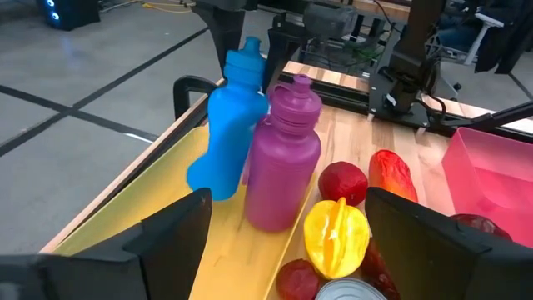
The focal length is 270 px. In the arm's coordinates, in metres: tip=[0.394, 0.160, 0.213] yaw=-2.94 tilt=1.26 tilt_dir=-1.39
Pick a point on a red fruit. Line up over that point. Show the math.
Red fruit: at (296, 279)
Where the gripper would land: below the image
Gap right in the image ~ 0.035 m
Gap up in the image ~ 0.059 m
Image right, in the arm's axes = (cos(yaw), sin(yaw)) = (cos(-2.94), sin(-2.94)) = (-0.980, -0.200)
Image up, in the arm's axes = (-sin(yaw), cos(yaw)) = (0.200, -0.980)
Move = gap right * image right + gap up * image up = 0.035 * (-0.980, -0.200) + 0.059 * (0.200, -0.980) = (-0.023, -0.065) m
Target = tip + move = (0.394, 0.160) + (-0.023, -0.065) = (0.371, 0.095) m
Length of the move = sqrt((-0.023)**2 + (-0.065)**2) = 0.069 m
Lined up before moving (within 0.02 m)? 0.069 >= 0.02, so no
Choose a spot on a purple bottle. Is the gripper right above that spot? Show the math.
Purple bottle: at (286, 148)
Where the gripper would land: below the image
Gap right in the image ~ 0.014 m
Gap up in the image ~ 0.137 m
Image right, in the arm's axes = (cos(yaw), sin(yaw)) = (cos(-2.94), sin(-2.94)) = (-0.980, -0.200)
Image up, in the arm's axes = (-sin(yaw), cos(yaw)) = (0.200, -0.980)
Move = gap right * image right + gap up * image up = 0.014 * (-0.980, -0.200) + 0.137 * (0.200, -0.980) = (0.014, -0.137) m
Target = tip + move = (0.394, 0.160) + (0.014, -0.137) = (0.408, 0.023) m
Length of the move = sqrt(0.014**2 + (-0.137)**2) = 0.138 m
Lined up (within 0.02 m)? 0.138 >= 0.02, so no
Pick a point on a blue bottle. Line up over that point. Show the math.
Blue bottle: at (237, 105)
Where the gripper would land: below the image
Gap right in the image ~ -0.037 m
Gap up in the image ~ 0.167 m
Image right, in the arm's axes = (cos(yaw), sin(yaw)) = (cos(-2.94), sin(-2.94)) = (-0.980, -0.200)
Image up, in the arm's axes = (-sin(yaw), cos(yaw)) = (0.200, -0.980)
Move = gap right * image right + gap up * image up = -0.037 * (-0.980, -0.200) + 0.167 * (0.200, -0.980) = (0.070, -0.156) m
Target = tip + move = (0.394, 0.160) + (0.070, -0.156) = (0.464, 0.004) m
Length of the move = sqrt(0.070**2 + (-0.156)**2) = 0.171 m
Lined up before moving (within 0.02 m)? 0.171 >= 0.02, so no
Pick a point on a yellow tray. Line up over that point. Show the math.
Yellow tray: at (245, 250)
Where the gripper would land: below the image
Gap right in the image ~ -0.020 m
Gap up in the image ~ 0.108 m
Image right, in the arm's axes = (cos(yaw), sin(yaw)) = (cos(-2.94), sin(-2.94)) = (-0.980, -0.200)
Image up, in the arm's axes = (-sin(yaw), cos(yaw)) = (0.200, -0.980)
Move = gap right * image right + gap up * image up = -0.020 * (-0.980, -0.200) + 0.108 * (0.200, -0.980) = (0.041, -0.102) m
Target = tip + move = (0.394, 0.160) + (0.041, -0.102) = (0.435, 0.058) m
Length of the move = sqrt(0.041**2 + (-0.102)**2) = 0.110 m
Lined up before moving (within 0.02 m)? 0.110 >= 0.02, so no
